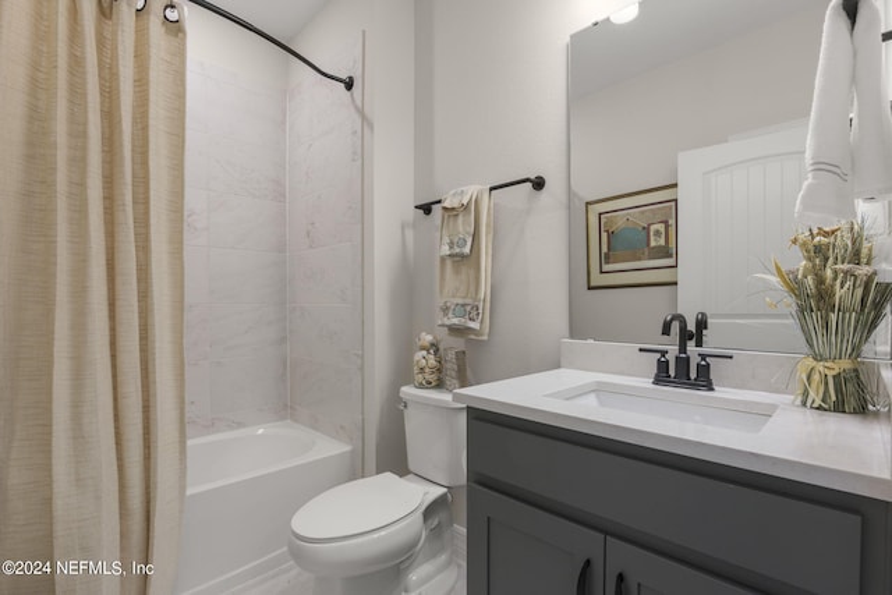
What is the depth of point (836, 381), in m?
0.878
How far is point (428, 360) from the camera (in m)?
1.760
